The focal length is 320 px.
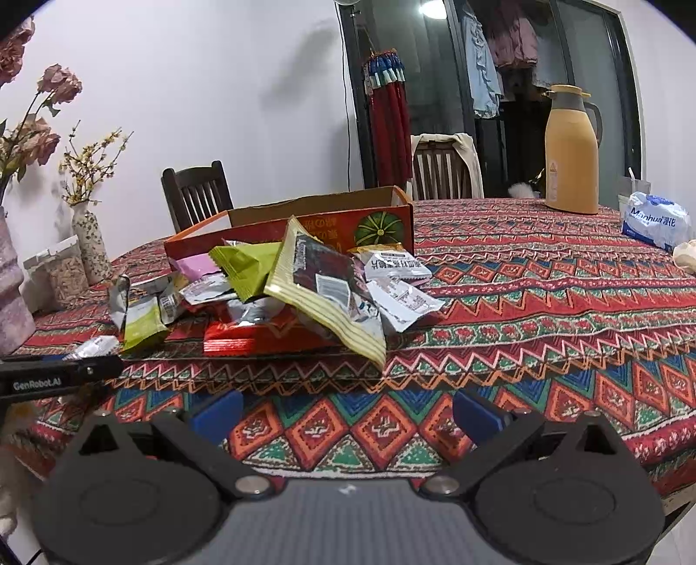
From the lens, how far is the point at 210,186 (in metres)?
1.22

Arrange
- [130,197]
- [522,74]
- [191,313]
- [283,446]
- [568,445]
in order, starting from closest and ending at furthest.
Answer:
1. [568,445]
2. [283,446]
3. [191,313]
4. [130,197]
5. [522,74]

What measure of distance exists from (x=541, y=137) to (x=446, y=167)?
257.7cm

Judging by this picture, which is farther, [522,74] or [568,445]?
[522,74]

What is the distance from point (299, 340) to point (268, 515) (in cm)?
18.0

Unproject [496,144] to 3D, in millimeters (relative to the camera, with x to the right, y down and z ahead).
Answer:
(1638, -1871, 2956)

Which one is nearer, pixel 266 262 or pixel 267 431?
pixel 267 431

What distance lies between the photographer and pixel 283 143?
6.234ft

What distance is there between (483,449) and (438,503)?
2.2 centimetres

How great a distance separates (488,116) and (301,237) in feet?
8.81

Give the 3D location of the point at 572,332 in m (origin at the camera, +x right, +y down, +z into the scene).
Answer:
(0.175, 0.014, 0.210)

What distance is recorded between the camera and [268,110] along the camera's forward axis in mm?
1789

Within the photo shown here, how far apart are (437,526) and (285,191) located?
7.295ft

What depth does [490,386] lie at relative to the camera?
18.1 centimetres

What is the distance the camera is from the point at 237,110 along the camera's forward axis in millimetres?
1455

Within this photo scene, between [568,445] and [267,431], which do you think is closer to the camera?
[568,445]

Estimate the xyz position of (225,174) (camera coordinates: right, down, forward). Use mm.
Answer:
(-596, -672, 1382)

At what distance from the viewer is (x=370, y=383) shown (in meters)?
0.20

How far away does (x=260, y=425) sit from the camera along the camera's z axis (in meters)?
0.18

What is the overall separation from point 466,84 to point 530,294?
2.19 meters

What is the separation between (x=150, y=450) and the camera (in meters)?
0.07

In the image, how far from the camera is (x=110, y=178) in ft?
2.28

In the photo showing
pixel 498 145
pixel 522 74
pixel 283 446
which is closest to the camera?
pixel 283 446
